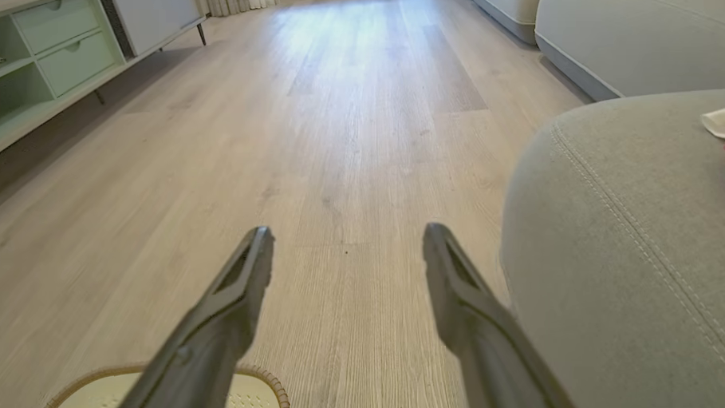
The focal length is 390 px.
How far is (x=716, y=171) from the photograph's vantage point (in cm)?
31.3

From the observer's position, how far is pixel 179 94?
1797 millimetres

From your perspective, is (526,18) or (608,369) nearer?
(608,369)

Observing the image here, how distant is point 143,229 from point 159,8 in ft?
5.020

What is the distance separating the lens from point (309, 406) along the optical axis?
587mm

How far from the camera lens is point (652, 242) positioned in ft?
0.968

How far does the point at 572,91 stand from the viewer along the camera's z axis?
1.312 meters

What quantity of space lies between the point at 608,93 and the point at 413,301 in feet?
2.643

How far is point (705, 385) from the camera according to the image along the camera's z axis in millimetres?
229

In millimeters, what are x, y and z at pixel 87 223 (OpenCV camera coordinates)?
(-742, 55, 1024)

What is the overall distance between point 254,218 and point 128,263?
29.7cm

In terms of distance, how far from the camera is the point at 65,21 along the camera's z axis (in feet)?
4.421

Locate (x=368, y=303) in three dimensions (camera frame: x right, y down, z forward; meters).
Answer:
(0.009, 0.178, 0.722)

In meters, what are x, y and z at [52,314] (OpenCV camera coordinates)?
(-0.636, 0.227, 0.783)

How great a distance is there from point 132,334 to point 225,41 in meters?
2.379

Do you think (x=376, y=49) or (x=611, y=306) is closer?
(x=611, y=306)

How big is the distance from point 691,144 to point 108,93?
2.321 m

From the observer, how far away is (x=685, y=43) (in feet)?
2.503

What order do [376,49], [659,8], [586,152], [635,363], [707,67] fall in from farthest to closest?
[376,49] → [659,8] → [707,67] → [586,152] → [635,363]

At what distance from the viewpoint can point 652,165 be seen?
13.65 inches

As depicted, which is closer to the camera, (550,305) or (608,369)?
(608,369)

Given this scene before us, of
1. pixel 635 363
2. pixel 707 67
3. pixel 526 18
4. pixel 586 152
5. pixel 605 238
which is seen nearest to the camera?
pixel 635 363

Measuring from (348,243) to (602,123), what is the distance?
1.762ft
